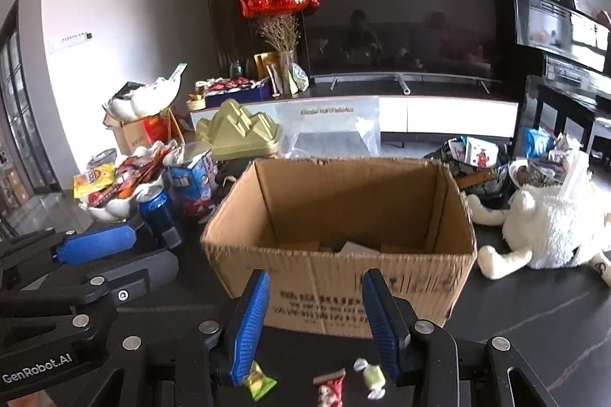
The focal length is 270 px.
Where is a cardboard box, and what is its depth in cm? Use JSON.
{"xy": [284, 206], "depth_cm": 36.6}
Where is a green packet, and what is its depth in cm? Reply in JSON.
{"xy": [259, 384], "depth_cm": 23.3}
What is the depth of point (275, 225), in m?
0.391
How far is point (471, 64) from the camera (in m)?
1.295
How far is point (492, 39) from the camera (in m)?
1.154
